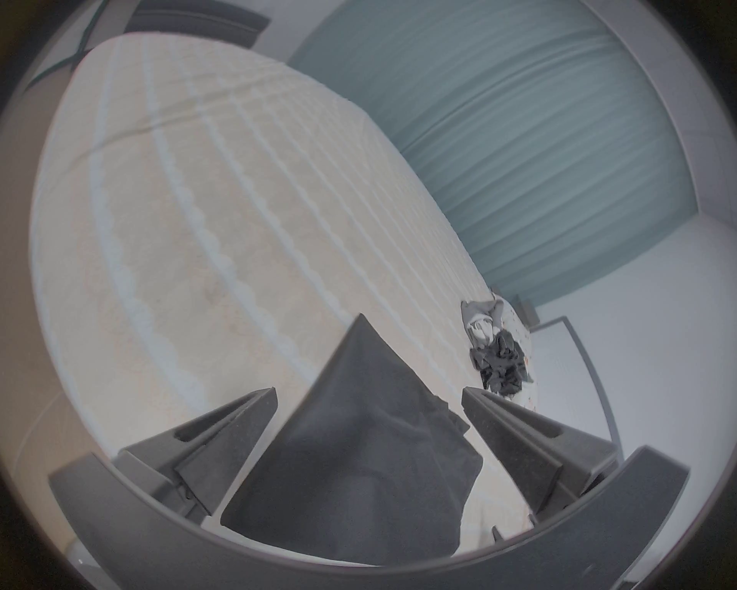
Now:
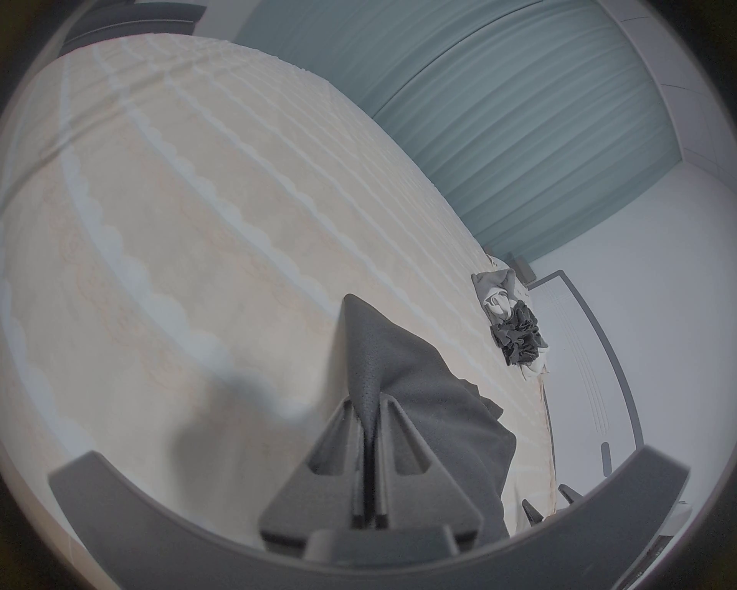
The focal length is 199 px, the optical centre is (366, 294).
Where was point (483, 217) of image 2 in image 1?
[494, 257]
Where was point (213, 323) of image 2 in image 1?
[235, 254]
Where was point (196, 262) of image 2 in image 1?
[234, 222]
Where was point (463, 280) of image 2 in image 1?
[449, 302]
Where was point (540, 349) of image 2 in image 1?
[525, 383]
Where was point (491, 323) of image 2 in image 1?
[472, 345]
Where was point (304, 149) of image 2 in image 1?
[322, 170]
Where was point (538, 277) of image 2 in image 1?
[541, 321]
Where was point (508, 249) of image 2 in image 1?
[515, 291]
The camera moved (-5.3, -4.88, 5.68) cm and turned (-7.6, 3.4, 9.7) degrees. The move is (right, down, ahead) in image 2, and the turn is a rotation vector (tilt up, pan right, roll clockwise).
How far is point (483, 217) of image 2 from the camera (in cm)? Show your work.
In image 1: (494, 257)
Lens distortion: too large to triangulate
Estimated depth ≈ 136.6 cm
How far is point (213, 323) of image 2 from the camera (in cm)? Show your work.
In image 1: (235, 254)
Lens distortion: too large to triangulate
Estimated depth ≈ 8.6 cm
